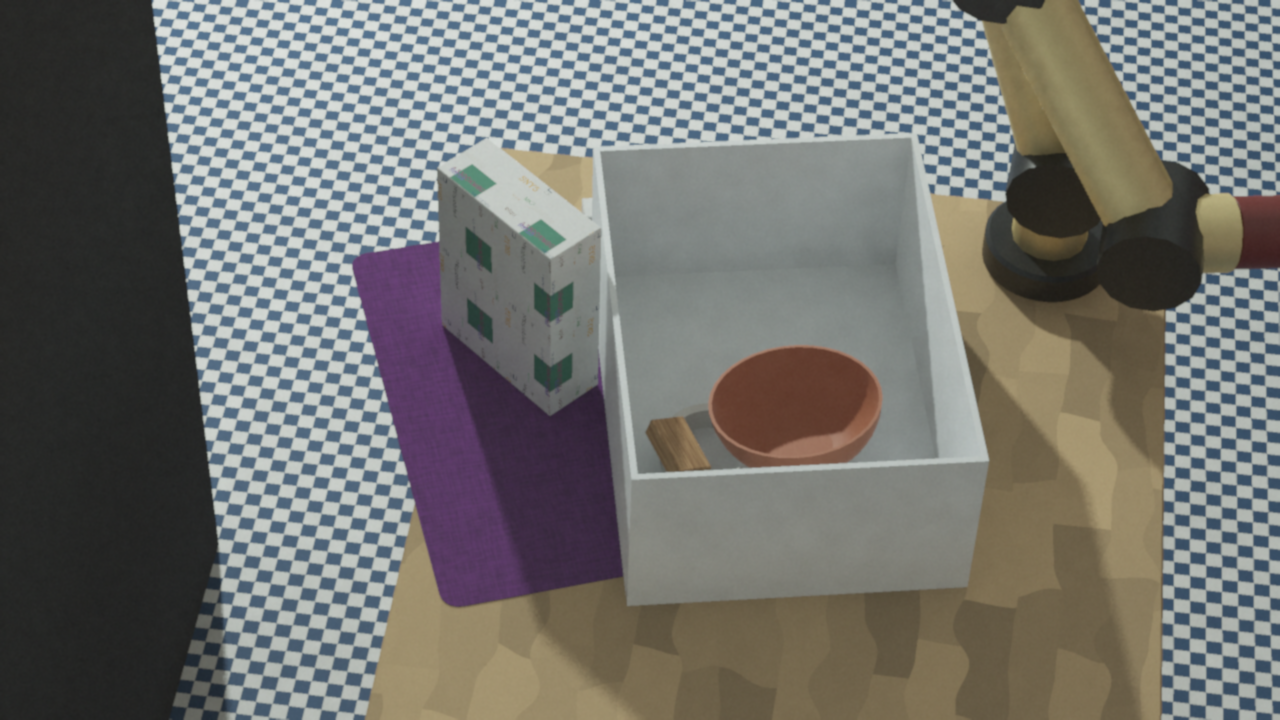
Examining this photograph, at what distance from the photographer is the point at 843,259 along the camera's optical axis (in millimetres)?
2885

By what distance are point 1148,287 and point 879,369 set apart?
268 millimetres

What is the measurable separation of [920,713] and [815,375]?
0.347 metres

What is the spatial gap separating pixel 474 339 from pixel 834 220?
0.360 metres

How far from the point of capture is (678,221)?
282.7 cm

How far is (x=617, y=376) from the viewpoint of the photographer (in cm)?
258.9

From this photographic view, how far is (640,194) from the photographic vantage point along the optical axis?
2796 millimetres

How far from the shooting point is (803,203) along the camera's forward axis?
9.266 feet

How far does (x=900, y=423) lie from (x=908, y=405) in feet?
0.079

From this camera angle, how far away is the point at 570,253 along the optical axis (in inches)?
103.19

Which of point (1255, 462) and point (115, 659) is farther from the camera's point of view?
point (1255, 462)

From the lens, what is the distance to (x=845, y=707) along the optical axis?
8.347 feet

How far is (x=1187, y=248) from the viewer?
2648 mm

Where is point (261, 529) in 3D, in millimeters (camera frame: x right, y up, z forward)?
(-449, -201, 3564)

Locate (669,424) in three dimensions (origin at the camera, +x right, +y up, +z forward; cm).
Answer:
(2.6, -5.8, 268.2)

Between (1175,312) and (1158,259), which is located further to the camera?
(1175,312)

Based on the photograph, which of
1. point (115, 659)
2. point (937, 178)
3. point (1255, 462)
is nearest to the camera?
point (115, 659)
